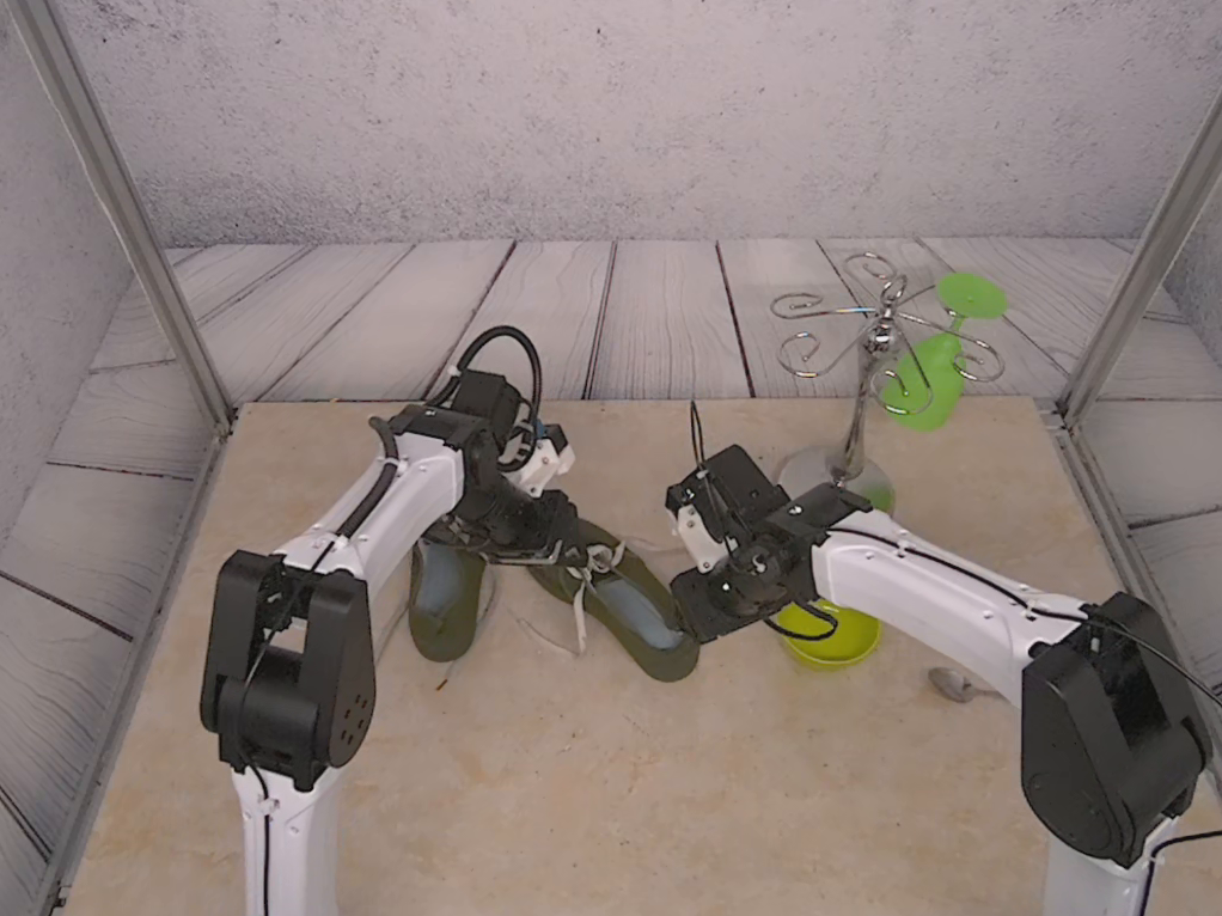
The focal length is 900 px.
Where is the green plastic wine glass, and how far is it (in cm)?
(933, 395), 102.0 cm
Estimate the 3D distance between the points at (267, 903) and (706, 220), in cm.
82.2
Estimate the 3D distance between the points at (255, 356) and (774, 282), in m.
0.689
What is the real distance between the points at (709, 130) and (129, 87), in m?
0.608
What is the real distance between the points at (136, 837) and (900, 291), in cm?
91.2
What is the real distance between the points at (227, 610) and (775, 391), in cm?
87.9
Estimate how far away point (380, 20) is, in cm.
89.3
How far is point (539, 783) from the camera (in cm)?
90.1
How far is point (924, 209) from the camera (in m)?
1.050
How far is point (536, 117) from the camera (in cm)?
97.1
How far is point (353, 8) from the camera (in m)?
0.880
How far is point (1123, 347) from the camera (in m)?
1.157
